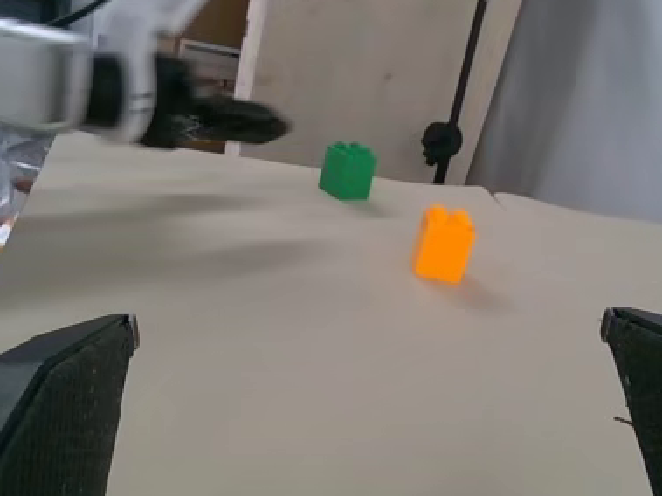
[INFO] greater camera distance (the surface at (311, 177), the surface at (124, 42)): the surface at (311, 177)
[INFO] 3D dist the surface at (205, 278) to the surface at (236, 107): 13.9 cm
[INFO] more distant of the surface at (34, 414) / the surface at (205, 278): the surface at (205, 278)
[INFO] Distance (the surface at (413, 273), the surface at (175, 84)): 20.1 cm
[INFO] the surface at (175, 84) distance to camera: 44.2 cm
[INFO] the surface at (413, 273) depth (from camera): 48.1 cm
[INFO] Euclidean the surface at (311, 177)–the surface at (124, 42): 26.7 cm
